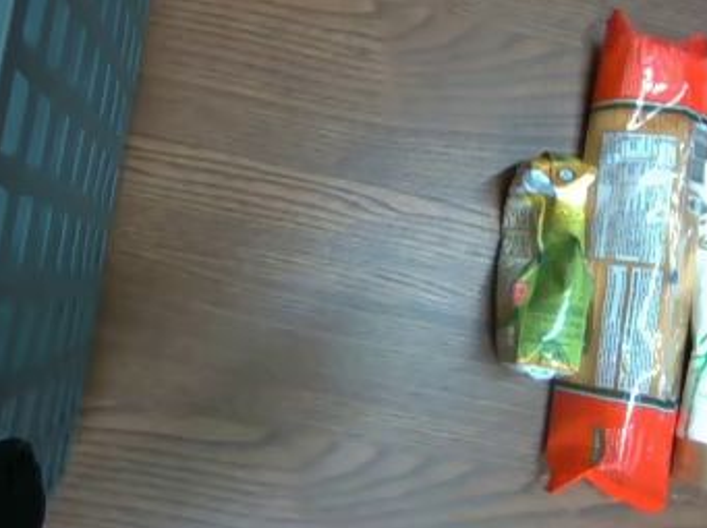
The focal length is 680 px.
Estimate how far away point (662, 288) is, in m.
0.405
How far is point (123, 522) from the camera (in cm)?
40.6
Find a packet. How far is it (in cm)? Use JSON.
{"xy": [544, 282], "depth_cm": 38.8}
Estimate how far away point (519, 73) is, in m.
0.453
